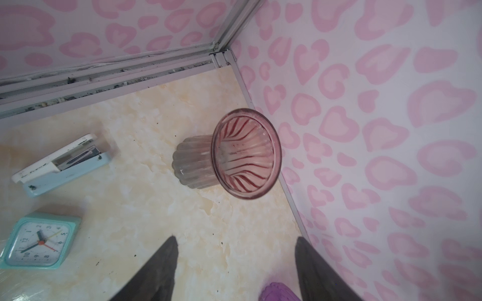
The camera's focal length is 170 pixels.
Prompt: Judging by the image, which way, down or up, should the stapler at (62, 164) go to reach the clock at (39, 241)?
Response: Down.

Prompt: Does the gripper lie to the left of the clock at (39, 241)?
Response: No.

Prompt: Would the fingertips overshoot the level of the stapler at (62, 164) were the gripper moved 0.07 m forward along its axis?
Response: No.

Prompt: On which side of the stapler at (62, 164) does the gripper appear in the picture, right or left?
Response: Right.

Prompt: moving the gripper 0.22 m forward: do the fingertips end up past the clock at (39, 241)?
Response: Yes.

